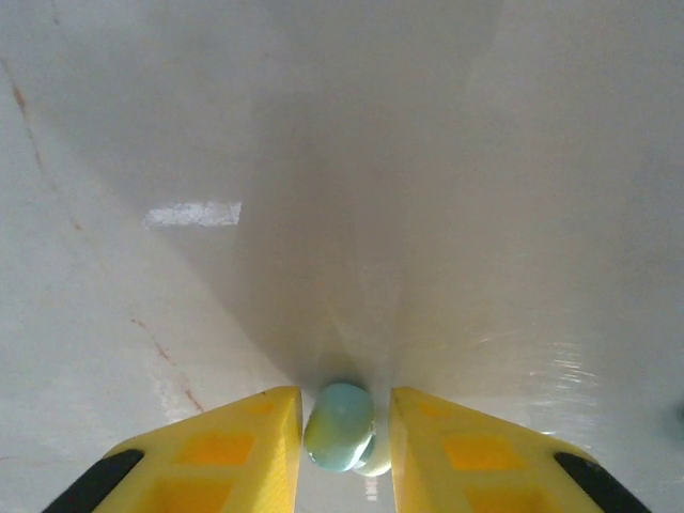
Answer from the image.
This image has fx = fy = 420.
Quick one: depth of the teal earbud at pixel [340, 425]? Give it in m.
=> roughly 0.089 meters
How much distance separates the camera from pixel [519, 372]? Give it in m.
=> roughly 0.090 meters
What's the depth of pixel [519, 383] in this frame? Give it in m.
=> roughly 0.092 meters
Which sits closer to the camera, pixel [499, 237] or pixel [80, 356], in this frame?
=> pixel [499, 237]
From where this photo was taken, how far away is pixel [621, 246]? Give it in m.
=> roughly 0.071 meters
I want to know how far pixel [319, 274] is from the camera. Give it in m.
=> roughly 0.080 meters
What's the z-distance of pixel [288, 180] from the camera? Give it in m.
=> roughly 0.070 meters
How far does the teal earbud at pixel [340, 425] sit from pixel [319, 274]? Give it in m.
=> roughly 0.034 meters
